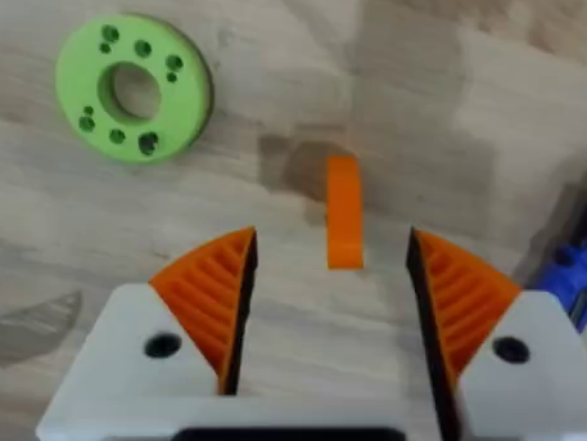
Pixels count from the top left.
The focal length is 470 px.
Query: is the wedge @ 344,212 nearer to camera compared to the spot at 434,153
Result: yes
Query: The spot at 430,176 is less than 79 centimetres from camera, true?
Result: yes
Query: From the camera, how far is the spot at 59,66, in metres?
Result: 0.278 metres
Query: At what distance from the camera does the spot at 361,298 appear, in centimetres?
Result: 36.7 centimetres
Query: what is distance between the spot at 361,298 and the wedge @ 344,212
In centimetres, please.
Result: 12.5 centimetres
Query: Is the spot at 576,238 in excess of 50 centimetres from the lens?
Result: no
